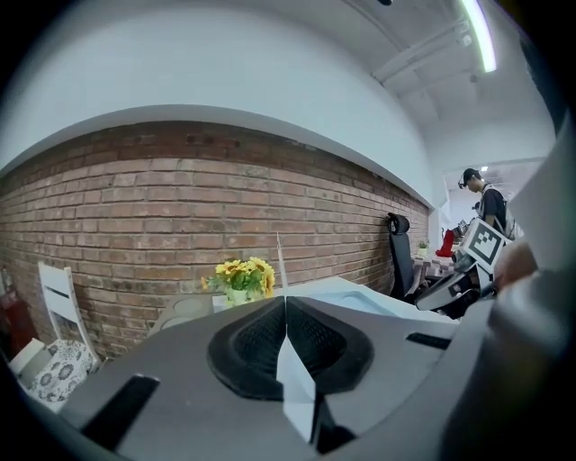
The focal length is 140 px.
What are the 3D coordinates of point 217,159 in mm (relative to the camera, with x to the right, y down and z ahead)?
(-261, -278, 458)

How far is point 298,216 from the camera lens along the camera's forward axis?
0.610m

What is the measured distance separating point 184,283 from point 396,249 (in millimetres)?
1154

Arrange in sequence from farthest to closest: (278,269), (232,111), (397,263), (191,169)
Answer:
(397,263), (278,269), (191,169), (232,111)

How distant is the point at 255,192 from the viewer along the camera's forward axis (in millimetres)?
526

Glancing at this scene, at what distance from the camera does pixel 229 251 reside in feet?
1.608

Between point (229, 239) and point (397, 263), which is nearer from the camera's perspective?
point (229, 239)

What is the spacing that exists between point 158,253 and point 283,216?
1.661 ft

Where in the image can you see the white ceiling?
[416, 40]

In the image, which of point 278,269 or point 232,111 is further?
point 278,269

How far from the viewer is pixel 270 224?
55.6 centimetres

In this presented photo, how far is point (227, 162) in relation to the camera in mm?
475

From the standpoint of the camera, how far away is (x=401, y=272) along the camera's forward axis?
0.720 m

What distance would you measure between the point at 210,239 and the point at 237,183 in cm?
23.6

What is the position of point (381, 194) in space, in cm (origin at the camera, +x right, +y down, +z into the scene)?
(76.0, -29.6, 92.0)

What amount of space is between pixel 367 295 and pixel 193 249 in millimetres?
693

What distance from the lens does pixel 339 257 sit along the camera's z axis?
0.729 metres

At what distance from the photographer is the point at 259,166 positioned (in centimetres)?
52.9
